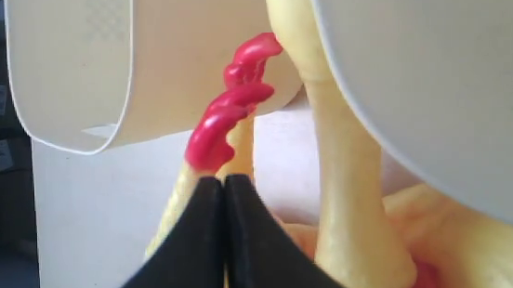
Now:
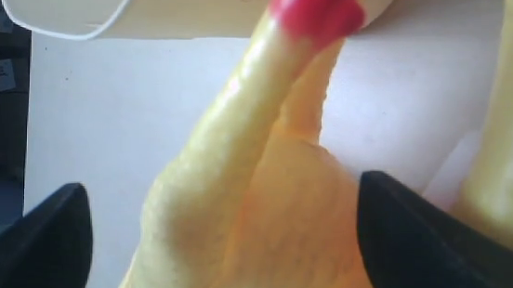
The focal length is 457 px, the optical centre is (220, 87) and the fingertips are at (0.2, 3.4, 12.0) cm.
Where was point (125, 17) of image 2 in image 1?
[117, 138]
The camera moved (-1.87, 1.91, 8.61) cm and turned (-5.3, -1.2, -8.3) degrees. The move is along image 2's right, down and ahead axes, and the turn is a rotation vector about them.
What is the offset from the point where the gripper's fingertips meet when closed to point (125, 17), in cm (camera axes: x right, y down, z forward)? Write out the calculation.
In image 1: (117, 138)
Lens distortion: small
Without the rotation = (117, 138) rotated by (5.3, 1.2, 8.3) degrees = (124, 81)
Disparity in y = 81 − 17 = 64 px
Pixels from centre = 81 − 87 = -6 px
Depth = (focal length × move down − pixels from centre × move ahead) ÷ disparity = (457 × 1.91 − (-6) × 8.61) ÷ 64 = (872.87 − (-51.66)) ÷ 64 = 924.53 ÷ 64 = 14.4 cm
Right of the camera = (x − centre x) × depth ÷ focal length = (125 − 220) × 14.4 ÷ 457 = -3.0 cm
Down from the camera = (y − centre y) × depth ÷ focal length = (17 − 87) × 14.4 ÷ 457 = -2.2 cm
Offset = (right, down, depth) − fingertips = (-3.0, -2.2, 14.4) − (0.2, 3.4, 12.0) = (-3.2, -5.6, 2.4) cm
Is that point where the fingertips would close? no
